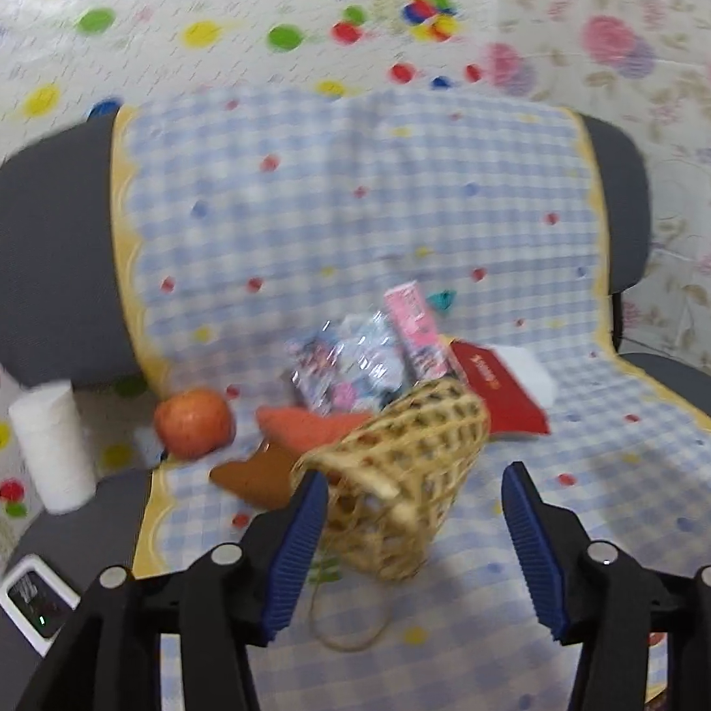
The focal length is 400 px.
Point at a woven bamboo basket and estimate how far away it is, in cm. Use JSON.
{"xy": [394, 473], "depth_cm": 20.2}
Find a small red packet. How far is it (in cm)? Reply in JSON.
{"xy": [514, 411], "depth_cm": 34.1}
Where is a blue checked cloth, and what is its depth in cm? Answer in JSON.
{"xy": [278, 209], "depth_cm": 33.0}
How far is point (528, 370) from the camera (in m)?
0.426
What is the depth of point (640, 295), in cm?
64.5
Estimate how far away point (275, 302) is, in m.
0.357
